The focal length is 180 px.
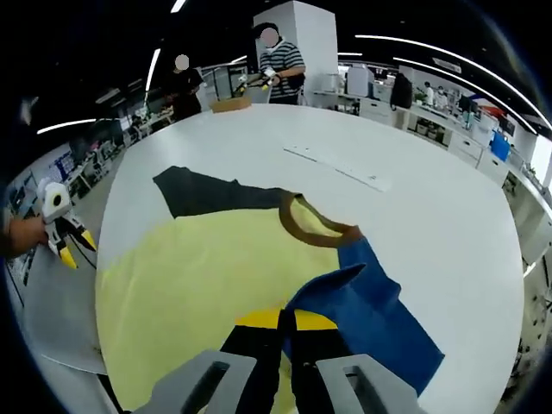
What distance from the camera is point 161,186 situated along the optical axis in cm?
40.4

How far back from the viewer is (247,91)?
4.242 feet

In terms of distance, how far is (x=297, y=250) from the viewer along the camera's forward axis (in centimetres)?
23.0

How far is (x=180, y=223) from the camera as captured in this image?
0.914ft

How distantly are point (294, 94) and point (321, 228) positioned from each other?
5.059 ft

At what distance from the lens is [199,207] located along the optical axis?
1.037 ft

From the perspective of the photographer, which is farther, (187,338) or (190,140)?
(190,140)

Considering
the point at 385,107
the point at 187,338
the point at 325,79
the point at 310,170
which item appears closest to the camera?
the point at 187,338

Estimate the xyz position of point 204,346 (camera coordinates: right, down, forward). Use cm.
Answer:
(-8.3, 13.3, 15.0)

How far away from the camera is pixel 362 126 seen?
0.637 m

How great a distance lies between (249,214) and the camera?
0.941 feet

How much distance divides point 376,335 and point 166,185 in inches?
20.34

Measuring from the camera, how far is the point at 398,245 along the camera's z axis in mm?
225

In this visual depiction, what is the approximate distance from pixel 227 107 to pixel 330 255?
1.354 meters

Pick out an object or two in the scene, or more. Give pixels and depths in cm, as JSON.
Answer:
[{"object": "cardboard box", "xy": [229, 105], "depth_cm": 110.9}, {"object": "dark grey sleeve", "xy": [203, 194], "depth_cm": 34.6}, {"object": "brown collar", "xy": [310, 231], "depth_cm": 25.1}, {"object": "blue sleeve", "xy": [384, 310], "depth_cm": 16.1}, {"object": "thin white strip", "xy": [341, 168], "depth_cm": 38.0}]

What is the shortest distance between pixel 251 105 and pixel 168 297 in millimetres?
1433

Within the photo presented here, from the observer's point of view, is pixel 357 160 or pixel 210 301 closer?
pixel 210 301

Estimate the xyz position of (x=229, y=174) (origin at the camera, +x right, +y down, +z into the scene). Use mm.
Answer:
(-119, -108, 397)
